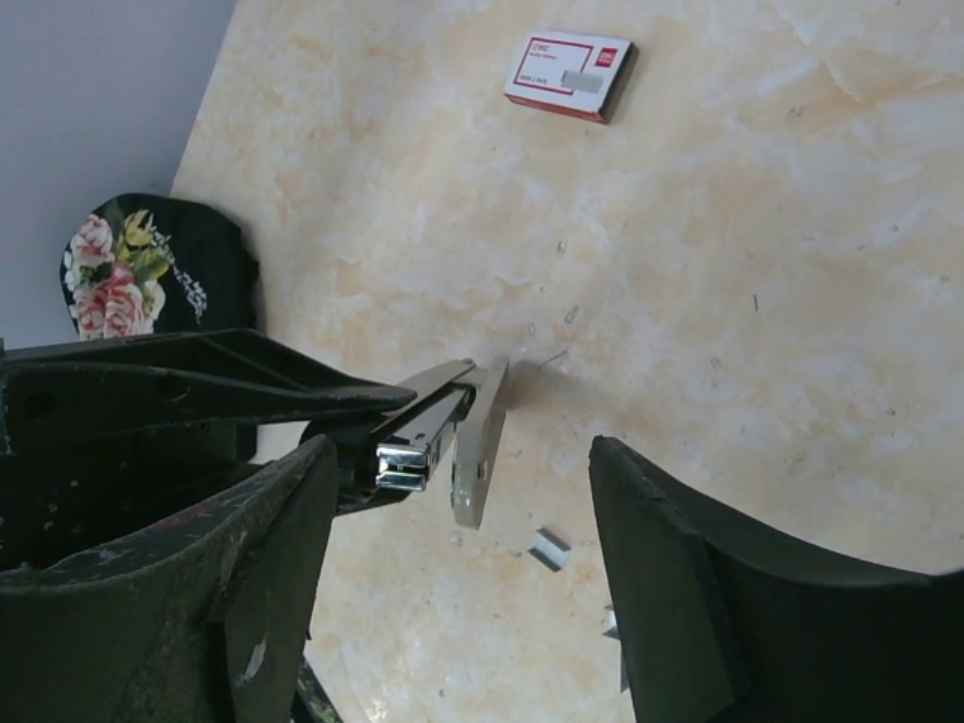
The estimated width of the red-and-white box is 4.0 cm.
